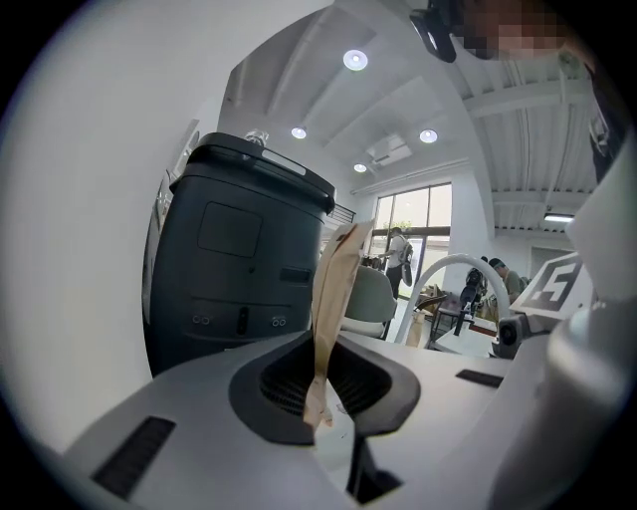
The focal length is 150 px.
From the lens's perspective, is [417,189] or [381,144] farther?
[417,189]

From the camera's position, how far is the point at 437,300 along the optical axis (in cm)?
170.4

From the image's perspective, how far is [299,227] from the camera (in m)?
0.472

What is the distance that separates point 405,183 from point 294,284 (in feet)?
20.395

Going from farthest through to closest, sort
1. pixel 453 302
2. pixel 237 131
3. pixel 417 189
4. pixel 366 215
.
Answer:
1. pixel 366 215
2. pixel 417 189
3. pixel 237 131
4. pixel 453 302

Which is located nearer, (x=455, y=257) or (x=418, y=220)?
(x=455, y=257)

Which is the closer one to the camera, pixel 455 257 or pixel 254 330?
pixel 455 257

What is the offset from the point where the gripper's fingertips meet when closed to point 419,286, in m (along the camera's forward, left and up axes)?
(0.154, -0.195, -0.007)

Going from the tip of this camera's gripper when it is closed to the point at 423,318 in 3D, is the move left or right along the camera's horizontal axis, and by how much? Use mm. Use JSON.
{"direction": "right", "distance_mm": 316}

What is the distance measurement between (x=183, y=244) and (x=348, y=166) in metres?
7.021

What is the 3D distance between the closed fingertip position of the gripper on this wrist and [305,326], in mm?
484

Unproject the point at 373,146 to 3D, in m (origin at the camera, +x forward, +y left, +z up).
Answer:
(4.496, -2.002, 3.918)

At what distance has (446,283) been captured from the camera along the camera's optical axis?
3332 millimetres

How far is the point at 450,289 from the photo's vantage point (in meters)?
3.206

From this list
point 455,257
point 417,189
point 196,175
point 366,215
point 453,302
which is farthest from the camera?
point 366,215

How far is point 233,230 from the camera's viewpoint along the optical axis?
0.359 m

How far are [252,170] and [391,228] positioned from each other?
20.172ft

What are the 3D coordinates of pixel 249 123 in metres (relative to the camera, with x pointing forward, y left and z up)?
(3.867, 2.333, 4.565)

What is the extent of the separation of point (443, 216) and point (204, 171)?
5700 mm

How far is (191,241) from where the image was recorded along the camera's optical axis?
1.016 feet

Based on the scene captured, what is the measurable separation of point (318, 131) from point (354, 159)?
72.01 inches

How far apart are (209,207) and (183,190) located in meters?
0.094

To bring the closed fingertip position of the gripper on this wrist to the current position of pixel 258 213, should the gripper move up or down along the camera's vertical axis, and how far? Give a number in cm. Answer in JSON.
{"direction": "up", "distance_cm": 17.2}

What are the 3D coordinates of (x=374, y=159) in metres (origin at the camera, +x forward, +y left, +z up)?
(4.639, -2.034, 3.449)

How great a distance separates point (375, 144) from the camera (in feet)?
14.338

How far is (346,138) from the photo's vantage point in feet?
14.572

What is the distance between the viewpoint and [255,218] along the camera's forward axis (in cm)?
38.8
